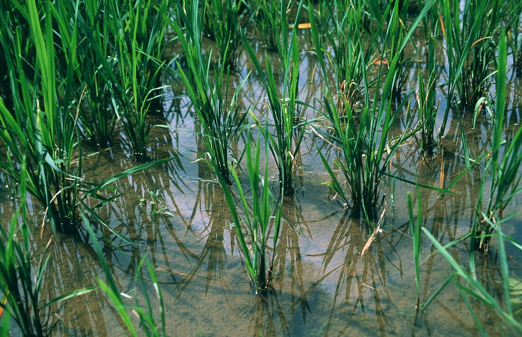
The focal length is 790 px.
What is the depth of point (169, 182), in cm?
221.2
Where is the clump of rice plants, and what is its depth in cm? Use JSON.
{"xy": [255, 216], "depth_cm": 166.0}
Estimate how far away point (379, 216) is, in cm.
193.2
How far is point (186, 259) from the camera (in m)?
1.870
